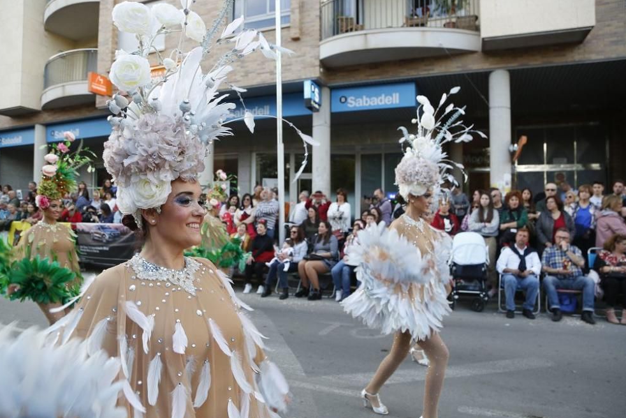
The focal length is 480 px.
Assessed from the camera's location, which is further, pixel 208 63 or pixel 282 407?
pixel 208 63

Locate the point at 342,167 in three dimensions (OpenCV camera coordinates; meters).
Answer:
(1.07, -1.53, 17.70)

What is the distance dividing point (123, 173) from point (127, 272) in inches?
16.9

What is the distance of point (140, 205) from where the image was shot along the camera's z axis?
2.07 metres

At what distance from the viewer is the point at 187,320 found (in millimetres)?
2010

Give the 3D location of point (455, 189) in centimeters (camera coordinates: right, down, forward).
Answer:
(329, -44, 1111)

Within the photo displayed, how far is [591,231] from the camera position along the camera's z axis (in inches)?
361

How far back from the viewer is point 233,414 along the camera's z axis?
2020 millimetres

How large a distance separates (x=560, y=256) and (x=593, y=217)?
1556mm

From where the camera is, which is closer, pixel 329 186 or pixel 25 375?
pixel 25 375

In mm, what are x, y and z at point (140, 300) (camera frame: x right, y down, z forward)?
(-712, 379, 1978)

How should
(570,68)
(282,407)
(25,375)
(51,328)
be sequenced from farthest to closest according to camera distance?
(570,68), (282,407), (51,328), (25,375)

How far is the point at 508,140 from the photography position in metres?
12.3

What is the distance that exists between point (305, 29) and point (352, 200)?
625 centimetres

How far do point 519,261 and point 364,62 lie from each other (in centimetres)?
751

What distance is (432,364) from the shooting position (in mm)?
3651

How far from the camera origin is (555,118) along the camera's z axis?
17074mm

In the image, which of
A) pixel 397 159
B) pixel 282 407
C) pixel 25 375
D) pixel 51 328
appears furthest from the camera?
pixel 397 159

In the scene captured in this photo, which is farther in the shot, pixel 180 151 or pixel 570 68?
pixel 570 68

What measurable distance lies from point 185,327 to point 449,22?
13.2m

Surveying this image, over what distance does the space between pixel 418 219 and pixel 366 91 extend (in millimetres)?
10022

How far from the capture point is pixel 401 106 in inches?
523

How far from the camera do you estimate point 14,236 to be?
1231cm
